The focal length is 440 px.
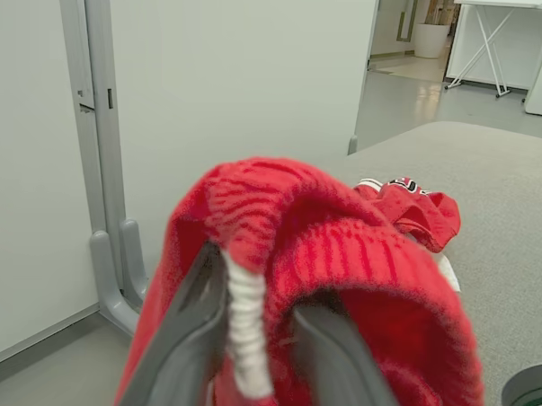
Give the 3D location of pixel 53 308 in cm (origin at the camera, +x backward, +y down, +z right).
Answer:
(-79.2, 19.8, -40.7)

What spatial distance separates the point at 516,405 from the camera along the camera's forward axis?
0.202 metres

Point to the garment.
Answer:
(350, 275)

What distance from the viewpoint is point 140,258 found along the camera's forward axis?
2.994ft

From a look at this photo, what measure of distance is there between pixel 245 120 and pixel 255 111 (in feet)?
0.124

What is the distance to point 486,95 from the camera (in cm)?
341.9

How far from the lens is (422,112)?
113.75 inches

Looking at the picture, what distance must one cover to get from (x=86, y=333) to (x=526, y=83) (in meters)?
3.464

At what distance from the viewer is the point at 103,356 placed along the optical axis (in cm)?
83.0

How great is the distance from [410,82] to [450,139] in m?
2.847

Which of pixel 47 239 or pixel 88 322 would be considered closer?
pixel 47 239

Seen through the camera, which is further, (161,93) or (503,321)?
(161,93)

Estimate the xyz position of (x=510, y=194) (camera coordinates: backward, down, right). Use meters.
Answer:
(-0.802, -0.014, 0.423)

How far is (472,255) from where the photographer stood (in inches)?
23.44

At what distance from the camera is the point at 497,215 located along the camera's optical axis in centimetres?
72.0

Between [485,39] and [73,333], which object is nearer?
[73,333]

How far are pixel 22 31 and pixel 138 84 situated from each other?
22.0 centimetres

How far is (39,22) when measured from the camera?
0.635m
